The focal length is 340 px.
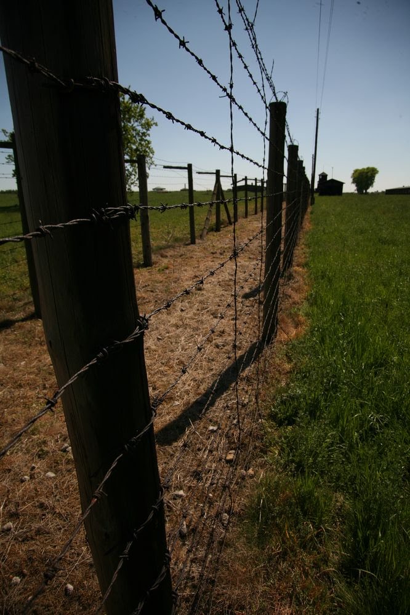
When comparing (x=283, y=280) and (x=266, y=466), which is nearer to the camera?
(x=266, y=466)

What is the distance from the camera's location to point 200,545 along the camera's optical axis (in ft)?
5.86

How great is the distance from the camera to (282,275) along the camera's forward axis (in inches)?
219

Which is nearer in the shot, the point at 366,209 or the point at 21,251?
the point at 21,251

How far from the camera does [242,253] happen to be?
8.45m

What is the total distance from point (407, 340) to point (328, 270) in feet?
8.78

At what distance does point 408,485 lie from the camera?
1.88m

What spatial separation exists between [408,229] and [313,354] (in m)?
11.3

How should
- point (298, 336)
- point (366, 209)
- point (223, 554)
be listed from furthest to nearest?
point (366, 209) > point (298, 336) > point (223, 554)

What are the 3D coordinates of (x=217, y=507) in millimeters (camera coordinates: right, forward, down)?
(70, 1980, 1164)

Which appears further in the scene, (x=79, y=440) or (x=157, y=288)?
(x=157, y=288)

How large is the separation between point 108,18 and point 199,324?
3.72m

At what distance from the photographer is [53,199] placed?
29.1 inches

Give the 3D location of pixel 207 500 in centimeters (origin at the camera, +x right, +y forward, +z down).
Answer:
(2, 203, 115)

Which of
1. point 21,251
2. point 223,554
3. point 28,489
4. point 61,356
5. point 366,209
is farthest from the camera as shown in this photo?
point 366,209

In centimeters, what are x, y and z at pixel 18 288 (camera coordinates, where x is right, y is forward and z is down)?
(-325, 591, -33)

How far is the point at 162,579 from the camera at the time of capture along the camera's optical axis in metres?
1.15

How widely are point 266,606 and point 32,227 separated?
70.1 inches

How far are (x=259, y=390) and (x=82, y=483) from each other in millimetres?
2111

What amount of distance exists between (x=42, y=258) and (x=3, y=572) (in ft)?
5.94

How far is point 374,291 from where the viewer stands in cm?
480

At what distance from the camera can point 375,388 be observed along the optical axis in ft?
8.69

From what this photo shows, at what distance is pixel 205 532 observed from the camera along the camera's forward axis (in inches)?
72.7
